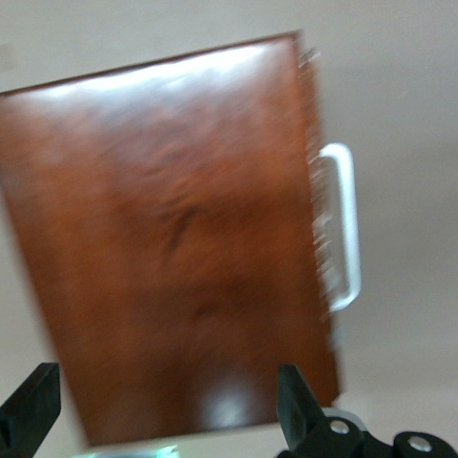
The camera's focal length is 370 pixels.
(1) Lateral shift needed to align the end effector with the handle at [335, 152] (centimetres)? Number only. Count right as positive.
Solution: 19.9
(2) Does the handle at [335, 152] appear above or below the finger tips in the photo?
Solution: above
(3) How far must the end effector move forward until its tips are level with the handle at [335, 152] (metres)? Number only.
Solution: 0.340
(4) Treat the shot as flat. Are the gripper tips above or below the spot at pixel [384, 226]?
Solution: below
